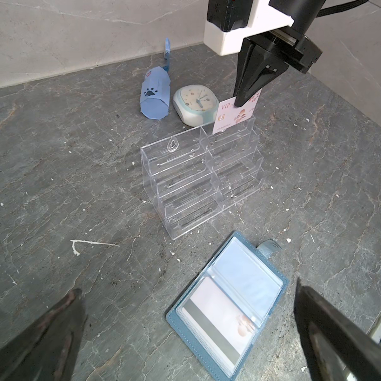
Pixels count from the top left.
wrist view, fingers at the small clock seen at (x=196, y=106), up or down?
In the gripper's camera frame, the direction toward the small clock seen at (x=196, y=106) is up.
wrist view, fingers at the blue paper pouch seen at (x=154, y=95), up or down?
In the gripper's camera frame, the direction toward the blue paper pouch seen at (x=154, y=95) is up.
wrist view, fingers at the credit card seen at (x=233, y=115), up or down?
In the gripper's camera frame, the direction toward the credit card seen at (x=233, y=115) is up.
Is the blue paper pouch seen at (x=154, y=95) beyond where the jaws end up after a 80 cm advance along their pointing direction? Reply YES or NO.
NO
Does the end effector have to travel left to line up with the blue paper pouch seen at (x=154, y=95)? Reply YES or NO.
YES
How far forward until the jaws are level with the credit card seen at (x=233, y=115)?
Counting only the direction the gripper points, the credit card seen at (x=233, y=115) is ahead of the jaw tips by 27.2 cm.
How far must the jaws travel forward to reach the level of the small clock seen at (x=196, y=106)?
Along where the gripper points, the separation between its tips and the small clock seen at (x=196, y=106) is 41.9 cm.
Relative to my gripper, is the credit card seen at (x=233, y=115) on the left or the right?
To center on the credit card seen at (x=233, y=115), the arm must translate right.
